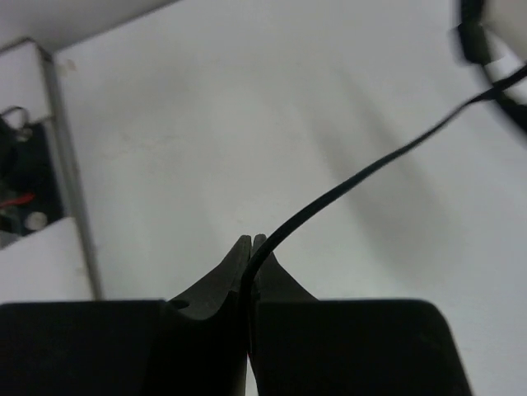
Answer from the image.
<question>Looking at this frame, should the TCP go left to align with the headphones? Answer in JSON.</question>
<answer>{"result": false}</answer>
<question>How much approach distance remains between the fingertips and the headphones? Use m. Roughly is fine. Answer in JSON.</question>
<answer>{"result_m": 0.12}</answer>
